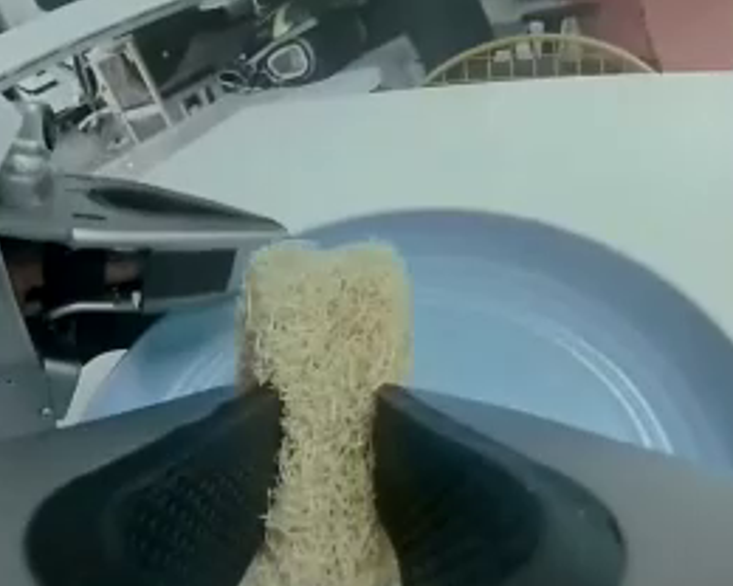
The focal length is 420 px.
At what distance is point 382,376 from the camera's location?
0.369ft

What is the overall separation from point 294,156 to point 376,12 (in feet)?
3.68

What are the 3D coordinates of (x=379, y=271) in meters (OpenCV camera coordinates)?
(0.003, -0.006, 0.116)

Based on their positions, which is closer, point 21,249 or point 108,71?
point 21,249

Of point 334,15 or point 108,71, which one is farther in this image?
point 108,71

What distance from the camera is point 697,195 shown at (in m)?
0.24

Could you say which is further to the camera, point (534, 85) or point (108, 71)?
point (108, 71)

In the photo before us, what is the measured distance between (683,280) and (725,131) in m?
0.17

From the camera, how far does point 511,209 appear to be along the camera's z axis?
0.950ft

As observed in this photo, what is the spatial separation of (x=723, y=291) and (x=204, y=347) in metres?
0.27

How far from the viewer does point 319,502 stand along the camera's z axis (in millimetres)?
114

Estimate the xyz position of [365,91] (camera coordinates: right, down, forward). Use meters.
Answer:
(0.000, -0.536, 1.052)

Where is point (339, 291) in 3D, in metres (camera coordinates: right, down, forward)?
(-0.007, 0.000, 0.111)

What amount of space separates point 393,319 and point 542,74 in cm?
73.0

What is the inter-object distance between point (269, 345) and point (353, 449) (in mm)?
35

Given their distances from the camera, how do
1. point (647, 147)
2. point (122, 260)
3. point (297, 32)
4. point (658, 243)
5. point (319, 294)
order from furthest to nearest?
point (297, 32) → point (647, 147) → point (658, 243) → point (122, 260) → point (319, 294)

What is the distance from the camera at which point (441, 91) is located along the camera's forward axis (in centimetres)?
46.6

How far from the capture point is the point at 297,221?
36.2 centimetres

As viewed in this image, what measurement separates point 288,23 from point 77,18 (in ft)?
2.39

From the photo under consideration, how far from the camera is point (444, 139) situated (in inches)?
15.21

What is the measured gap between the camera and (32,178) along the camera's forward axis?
113mm

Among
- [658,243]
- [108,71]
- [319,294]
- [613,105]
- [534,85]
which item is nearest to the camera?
[319,294]

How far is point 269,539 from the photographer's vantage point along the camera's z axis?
0.12 meters
